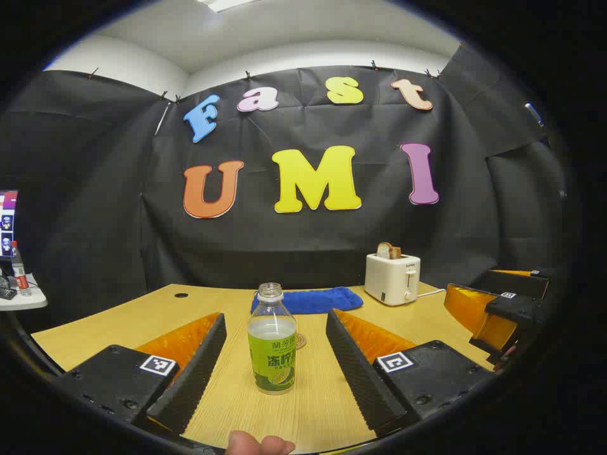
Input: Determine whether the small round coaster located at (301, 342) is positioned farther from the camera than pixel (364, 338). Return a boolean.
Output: True
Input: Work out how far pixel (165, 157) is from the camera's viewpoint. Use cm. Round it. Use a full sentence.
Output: The range from the camera to pixel (165, 157) is 79cm.
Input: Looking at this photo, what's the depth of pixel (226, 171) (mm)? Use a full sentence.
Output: Along the camera's viewing axis, pixel (226, 171) is 761mm out.
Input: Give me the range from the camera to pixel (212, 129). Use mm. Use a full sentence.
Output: The distance from the camera to pixel (212, 129) is 819mm.
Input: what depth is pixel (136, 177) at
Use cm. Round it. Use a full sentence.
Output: The distance between the lens and pixel (136, 177) is 69cm.
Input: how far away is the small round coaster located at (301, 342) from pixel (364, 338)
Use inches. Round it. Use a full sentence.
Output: Pixel (364, 338) and the small round coaster located at (301, 342) sit about 11in from each other.
